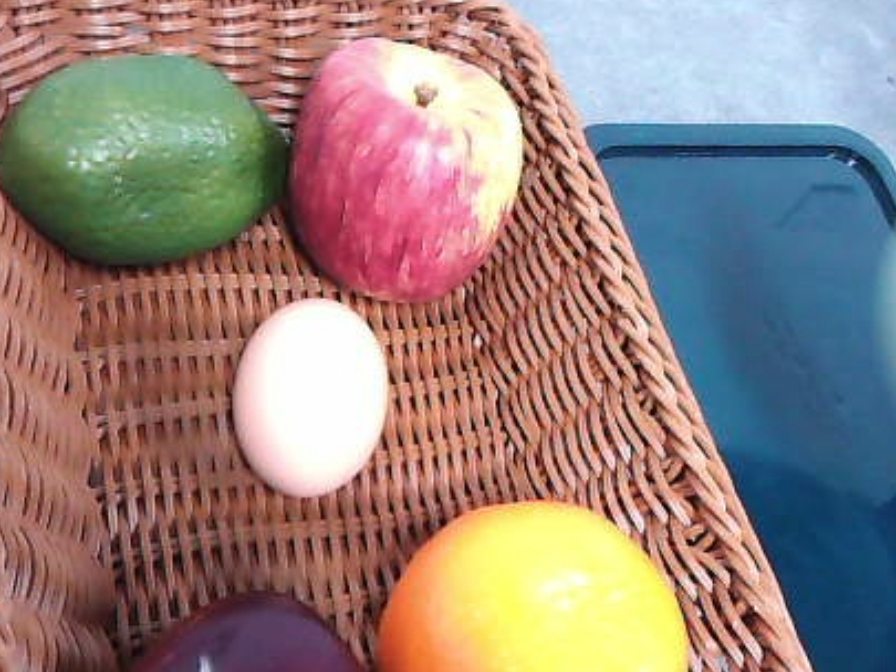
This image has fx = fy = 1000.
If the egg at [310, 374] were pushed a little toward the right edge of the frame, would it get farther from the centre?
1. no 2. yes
1
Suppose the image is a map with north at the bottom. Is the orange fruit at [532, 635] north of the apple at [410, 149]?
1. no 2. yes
2
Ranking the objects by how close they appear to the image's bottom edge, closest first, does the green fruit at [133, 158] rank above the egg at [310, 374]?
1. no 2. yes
1
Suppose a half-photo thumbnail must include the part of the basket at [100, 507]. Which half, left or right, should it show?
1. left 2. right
1
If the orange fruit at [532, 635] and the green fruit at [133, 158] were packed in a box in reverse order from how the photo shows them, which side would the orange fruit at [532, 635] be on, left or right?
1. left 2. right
1
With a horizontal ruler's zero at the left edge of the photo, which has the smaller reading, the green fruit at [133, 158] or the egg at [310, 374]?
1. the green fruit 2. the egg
1
